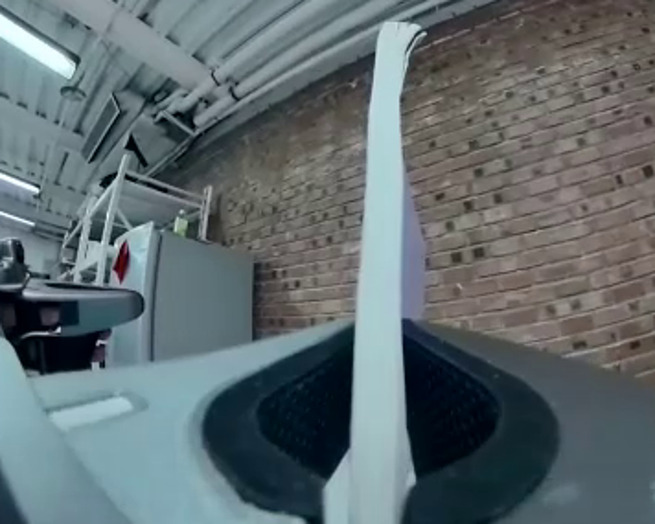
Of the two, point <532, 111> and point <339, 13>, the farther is point <339, 13>.
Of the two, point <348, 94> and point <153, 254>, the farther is point <348, 94>.
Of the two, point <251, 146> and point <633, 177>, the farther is point <251, 146>.
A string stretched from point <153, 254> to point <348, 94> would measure 47.3 in.
